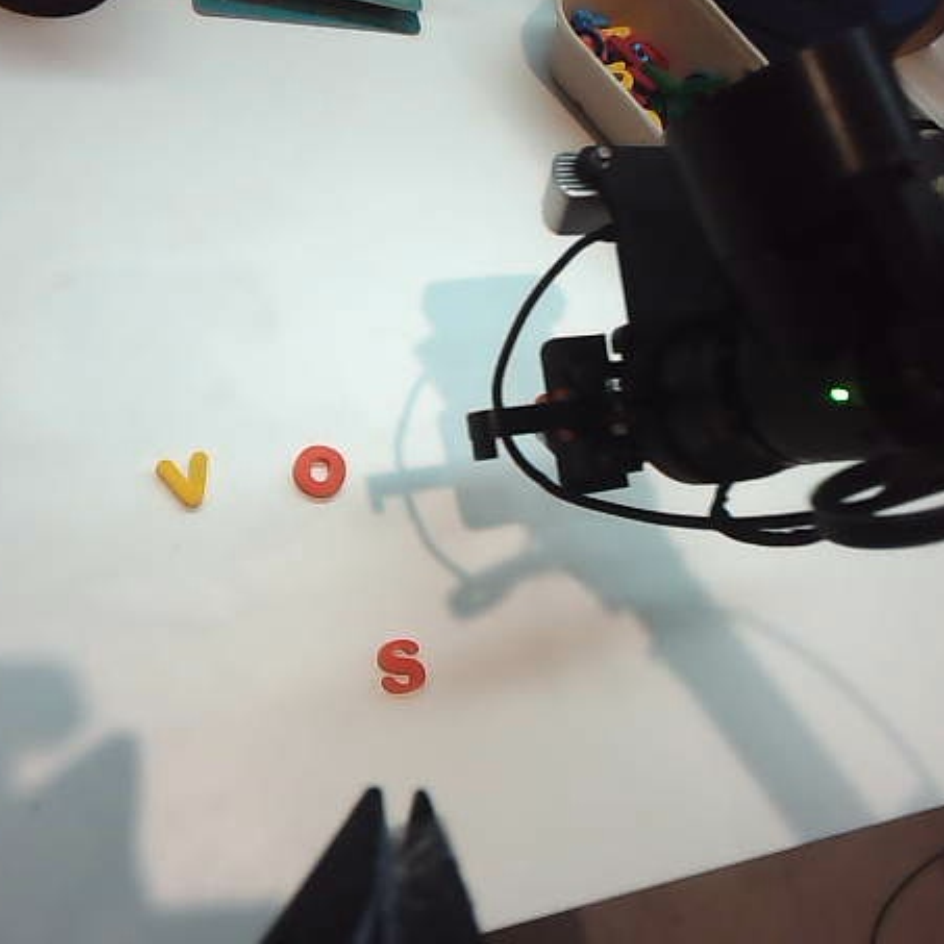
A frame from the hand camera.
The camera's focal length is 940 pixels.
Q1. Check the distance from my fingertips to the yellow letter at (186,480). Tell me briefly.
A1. About 13.7 inches.

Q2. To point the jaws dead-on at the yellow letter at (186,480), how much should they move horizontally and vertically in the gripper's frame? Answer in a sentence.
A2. The gripper should go 5.0 inches to the left and 5.4 inches down.

